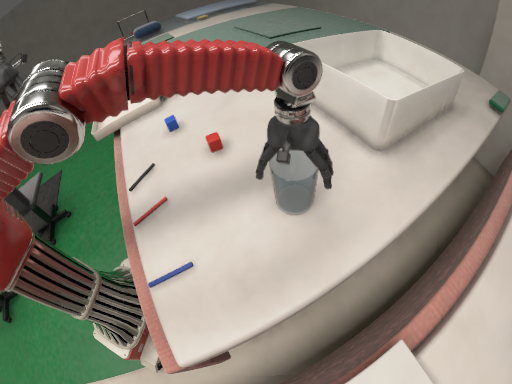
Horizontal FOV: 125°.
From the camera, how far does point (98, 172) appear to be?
79.22 inches

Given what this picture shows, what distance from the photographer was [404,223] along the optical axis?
47.3cm

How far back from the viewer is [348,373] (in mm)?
337

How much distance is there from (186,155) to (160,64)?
52.2 cm

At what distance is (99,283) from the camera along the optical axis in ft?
2.300

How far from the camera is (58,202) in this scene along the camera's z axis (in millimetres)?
1867

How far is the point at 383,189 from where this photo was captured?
0.536 meters

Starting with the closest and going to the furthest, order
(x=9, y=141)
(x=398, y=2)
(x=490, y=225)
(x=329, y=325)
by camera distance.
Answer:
(x=9, y=141) → (x=490, y=225) → (x=329, y=325) → (x=398, y=2)

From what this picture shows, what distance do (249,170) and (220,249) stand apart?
0.233 m

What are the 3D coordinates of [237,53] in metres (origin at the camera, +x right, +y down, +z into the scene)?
(-0.021, -0.156, 0.232)

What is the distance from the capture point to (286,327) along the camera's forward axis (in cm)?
106.1

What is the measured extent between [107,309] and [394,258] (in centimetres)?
148.8

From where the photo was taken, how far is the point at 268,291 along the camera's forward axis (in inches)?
17.19

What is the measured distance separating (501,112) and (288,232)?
1.235 meters

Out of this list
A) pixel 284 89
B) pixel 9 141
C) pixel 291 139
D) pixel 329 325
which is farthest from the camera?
pixel 329 325

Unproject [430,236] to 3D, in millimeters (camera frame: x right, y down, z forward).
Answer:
(1125, 287, 1200)

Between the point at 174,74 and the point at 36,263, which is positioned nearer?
the point at 174,74

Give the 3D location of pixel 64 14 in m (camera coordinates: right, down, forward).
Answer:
(-5.324, -4.935, 3.558)

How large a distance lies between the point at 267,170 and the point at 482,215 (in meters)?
0.814

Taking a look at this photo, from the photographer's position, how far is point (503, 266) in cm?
32.9

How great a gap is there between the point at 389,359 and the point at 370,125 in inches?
22.26

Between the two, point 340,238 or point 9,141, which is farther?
point 340,238

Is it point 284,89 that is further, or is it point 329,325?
point 329,325
